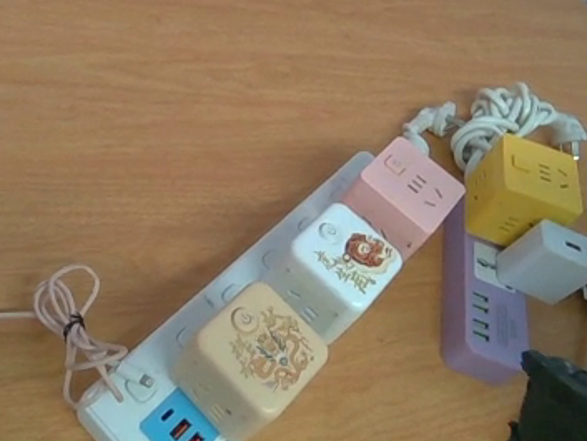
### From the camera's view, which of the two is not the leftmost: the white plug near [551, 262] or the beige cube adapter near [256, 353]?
the white plug

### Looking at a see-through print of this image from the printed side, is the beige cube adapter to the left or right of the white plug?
left

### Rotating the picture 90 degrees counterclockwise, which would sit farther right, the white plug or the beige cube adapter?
the beige cube adapter

